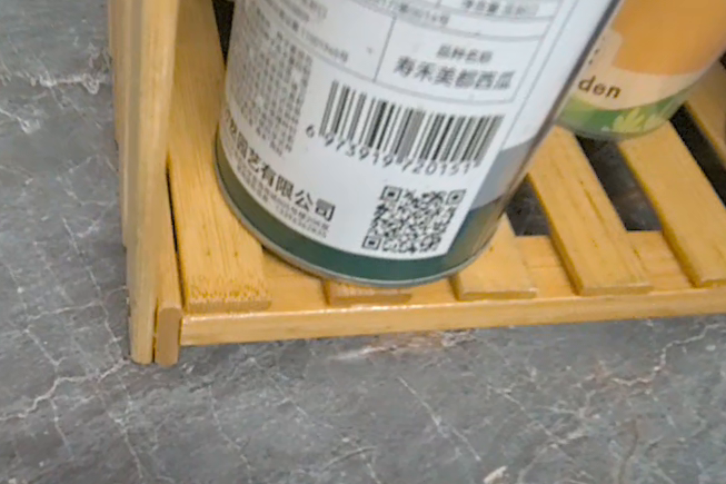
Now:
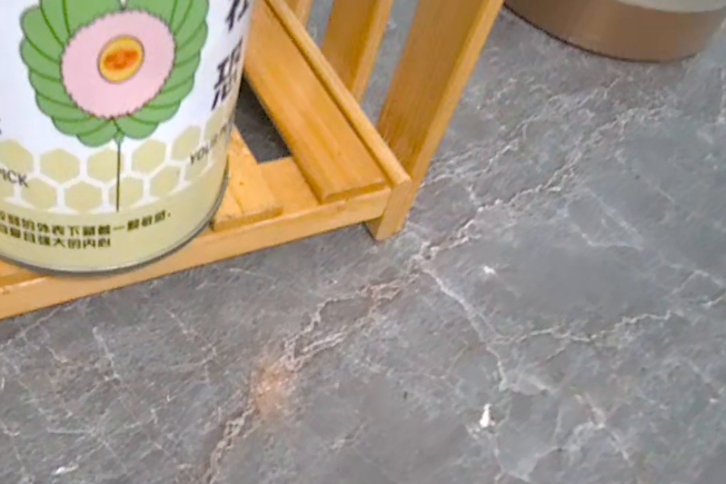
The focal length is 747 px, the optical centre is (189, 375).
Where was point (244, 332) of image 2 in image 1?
out of view
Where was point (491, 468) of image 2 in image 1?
out of view
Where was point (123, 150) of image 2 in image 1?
out of view
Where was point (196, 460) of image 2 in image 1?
out of view
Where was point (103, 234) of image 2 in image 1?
out of view
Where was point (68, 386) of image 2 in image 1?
out of view
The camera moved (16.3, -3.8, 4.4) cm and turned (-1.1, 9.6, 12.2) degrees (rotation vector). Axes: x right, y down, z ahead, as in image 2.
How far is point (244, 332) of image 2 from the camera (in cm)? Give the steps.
Same point in image 1: out of view, so can't triangulate
Depth ≈ 19.5 cm
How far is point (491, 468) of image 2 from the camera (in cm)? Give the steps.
Same point in image 1: out of view, so can't triangulate
Depth ≈ 18.2 cm
